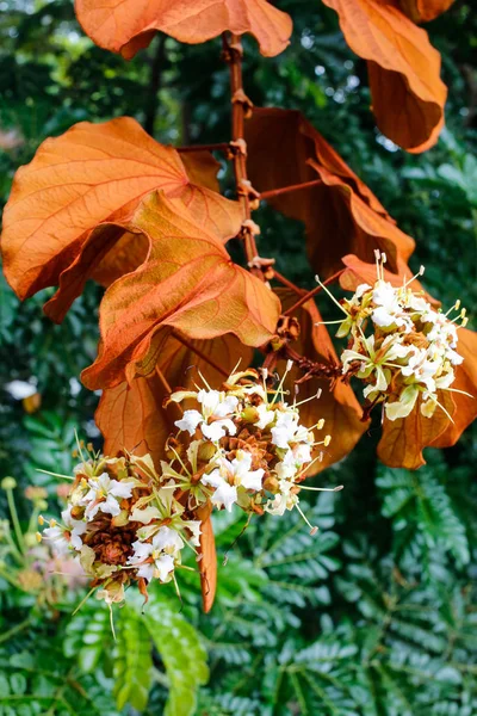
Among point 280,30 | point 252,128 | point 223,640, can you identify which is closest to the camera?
point 280,30

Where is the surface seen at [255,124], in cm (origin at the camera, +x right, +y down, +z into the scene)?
(2, -24, 82)

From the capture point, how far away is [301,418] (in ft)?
2.12

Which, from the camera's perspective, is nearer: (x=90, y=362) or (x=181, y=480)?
(x=181, y=480)

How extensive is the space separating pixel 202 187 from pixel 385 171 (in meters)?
0.63

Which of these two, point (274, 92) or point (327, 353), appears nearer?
point (327, 353)

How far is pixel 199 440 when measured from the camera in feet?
1.52

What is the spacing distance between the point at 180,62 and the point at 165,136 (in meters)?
0.59

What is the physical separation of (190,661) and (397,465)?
16.2 inches

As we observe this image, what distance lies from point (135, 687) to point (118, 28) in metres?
0.63

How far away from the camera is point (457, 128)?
52.4 inches

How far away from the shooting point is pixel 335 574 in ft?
4.09

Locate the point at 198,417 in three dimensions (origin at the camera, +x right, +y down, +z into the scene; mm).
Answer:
(-23, 34, 458)

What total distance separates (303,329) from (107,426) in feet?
0.65

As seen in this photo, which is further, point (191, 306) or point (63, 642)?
point (63, 642)

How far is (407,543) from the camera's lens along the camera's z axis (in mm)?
1064

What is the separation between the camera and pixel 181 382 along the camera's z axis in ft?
1.99

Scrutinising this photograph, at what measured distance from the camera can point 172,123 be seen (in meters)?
1.91

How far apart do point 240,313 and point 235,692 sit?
28.9 inches

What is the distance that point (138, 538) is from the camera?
0.47 metres

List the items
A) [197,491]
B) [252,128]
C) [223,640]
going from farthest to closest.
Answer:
[223,640] > [252,128] > [197,491]

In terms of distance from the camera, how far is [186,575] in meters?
0.94

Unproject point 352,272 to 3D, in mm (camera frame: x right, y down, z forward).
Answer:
(79, -59, 547)
